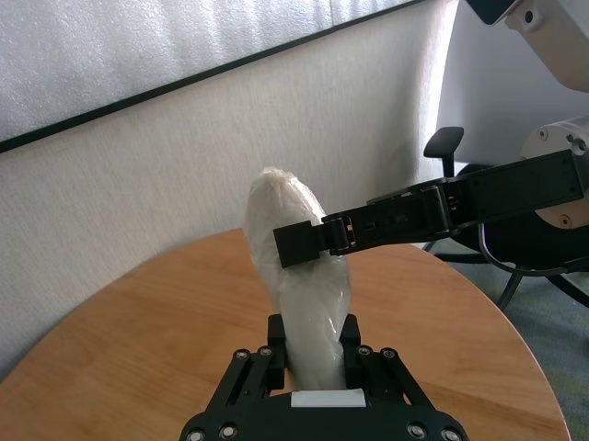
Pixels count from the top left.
<question>Find the office chair. Give the pixel, then the depth in cm.</question>
<answer><446, 141>, 115 centimeters</answer>
<question>Tell me how far into the scene the spot at <113, 169> sits, measured from the camera.</question>
<answer>The camera's distance to the spot at <113, 169> comes out to 53 centimeters.</answer>
<question>What's the depth to the spot at <121, 57>?</question>
<answer>Measured from the camera, the spot at <121, 57> is 48 centimeters away.</answer>
